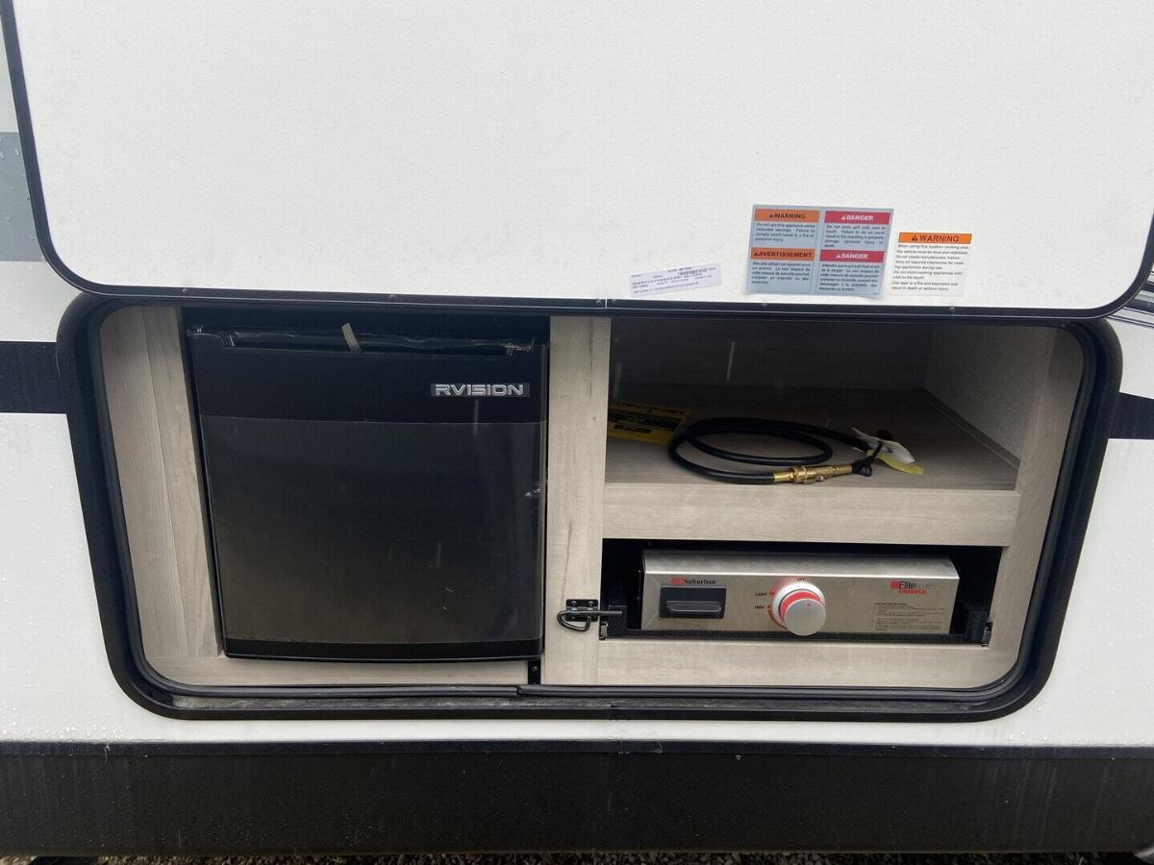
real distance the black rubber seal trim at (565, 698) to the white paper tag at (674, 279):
0.6 meters.
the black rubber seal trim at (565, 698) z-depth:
1.3 meters.
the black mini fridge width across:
0.5 meters.
